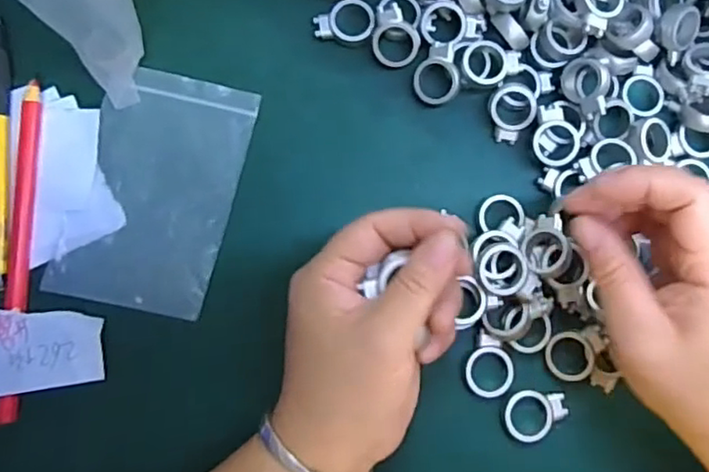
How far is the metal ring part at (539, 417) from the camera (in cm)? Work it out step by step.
Endpoints: (502, 415), (567, 415)
Real size ≈ 3.4 cm
Size in the image = 567 - 502 = 65 px
Focal length ≈ 610 px
Distance = focal length × real size / size in the image = 610 × 3.4 / 65 = 31.9 cm
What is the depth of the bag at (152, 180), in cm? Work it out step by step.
Endpoints: (183, 76), (116, 307)
Real size ≈ 12.7 cm
Size in the image = √((183 - 116)² + (307 - 76)²) = 241 px
Distance = focal length × real size / size in the image = 610 × 12.7 / 241 = 32.1 cm
